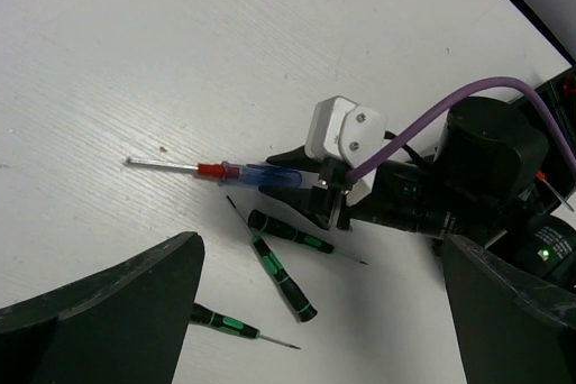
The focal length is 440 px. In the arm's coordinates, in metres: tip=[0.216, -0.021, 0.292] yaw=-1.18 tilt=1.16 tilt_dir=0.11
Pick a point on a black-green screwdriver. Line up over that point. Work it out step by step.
Black-green screwdriver: at (201, 314)
Going straight down, the gripper lands at: (155, 266)
Gap right in the picture ~ 0.040 m
Gap up in the picture ~ -0.041 m
Picture right, in the arm's axes = (cos(yaw), sin(yaw)) = (cos(-1.18), sin(-1.18)) = (0.381, -0.925)
Picture up, in the arm's axes = (-sin(yaw), cos(yaw)) = (0.925, 0.381)
Move = gap right * picture right + gap up * picture up = 0.040 * (0.381, -0.925) + (-0.041) * (0.925, 0.381) = (-0.023, -0.053) m
New position = tip + move = (0.216, -0.021) + (-0.023, -0.053) = (0.193, -0.074) m
Length of the move = sqrt((-0.023)**2 + (-0.053)**2) = 0.058 m
Lined up before the move (within 0.02 m)? 0.058 >= 0.02, so no
